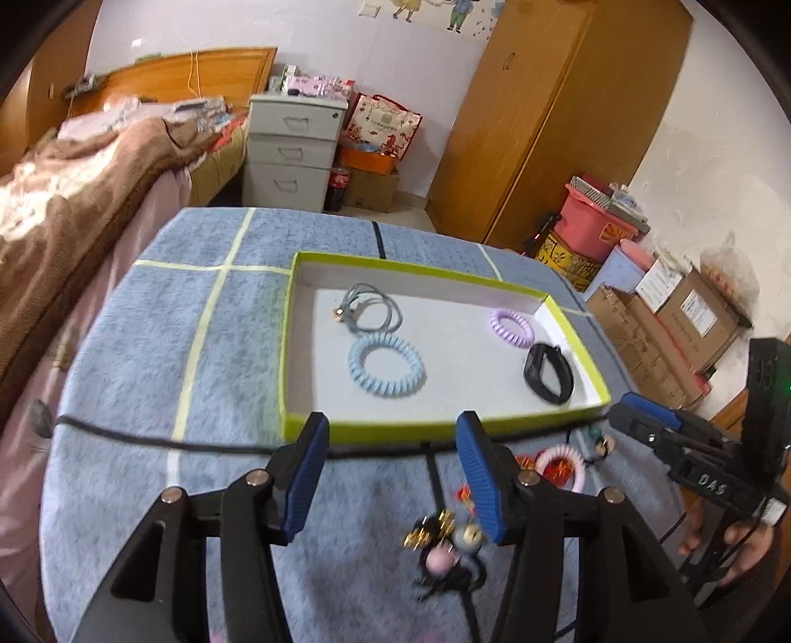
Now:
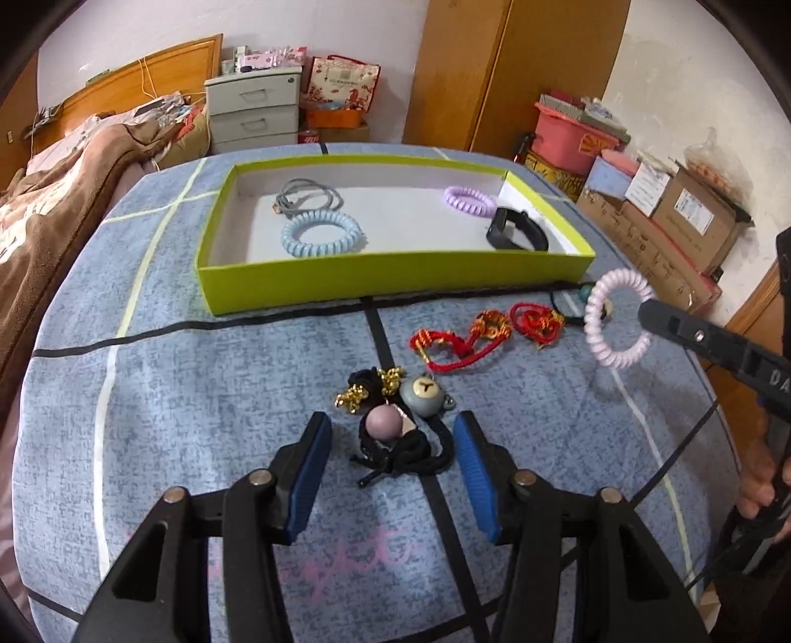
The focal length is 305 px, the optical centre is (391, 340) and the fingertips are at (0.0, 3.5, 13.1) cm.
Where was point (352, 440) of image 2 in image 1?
[412, 568]
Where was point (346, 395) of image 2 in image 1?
[412, 538]
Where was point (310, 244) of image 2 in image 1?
[379, 380]
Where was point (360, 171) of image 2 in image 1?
[419, 283]
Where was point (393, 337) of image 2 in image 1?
[446, 484]
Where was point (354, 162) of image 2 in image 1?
[415, 273]
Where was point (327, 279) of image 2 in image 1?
[395, 428]
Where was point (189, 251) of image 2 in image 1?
[248, 349]
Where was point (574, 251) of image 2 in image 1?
[593, 391]
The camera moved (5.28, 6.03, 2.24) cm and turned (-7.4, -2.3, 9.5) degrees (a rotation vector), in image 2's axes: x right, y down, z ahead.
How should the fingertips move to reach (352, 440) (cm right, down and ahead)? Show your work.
In image 1: (412, 568)
Lens distortion: too large to triangulate
Depth ≈ 12.2 cm
Right of the camera ≈ -1.6 cm
Down from the camera ≈ 4.2 cm
From the fingertips = (right, down, depth) - fingertips = (-1.6, 4.2, 12.2) - (0.0, 3.5, 13.1) = (-1.6, 0.7, -0.9) cm
Would the fingertips close on that exact spot? yes
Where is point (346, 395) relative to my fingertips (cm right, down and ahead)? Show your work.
In image 1: (412, 538)
Lens distortion: too large to triangulate
Depth ≈ 12.7 cm
Right of the camera = (x - centre x) * depth / focal length = (346 - 391) * 12.7 / 305 = -1.9 cm
Down from the camera = (y - centre y) * depth / focal length = (395 - 340) * 12.7 / 305 = 2.3 cm
From the fingertips = (right, down, depth) - fingertips = (-1.9, 2.3, 12.7) - (0.0, 3.5, 13.1) = (-1.9, -1.2, -0.4) cm
Would the fingertips close on that exact spot? maybe
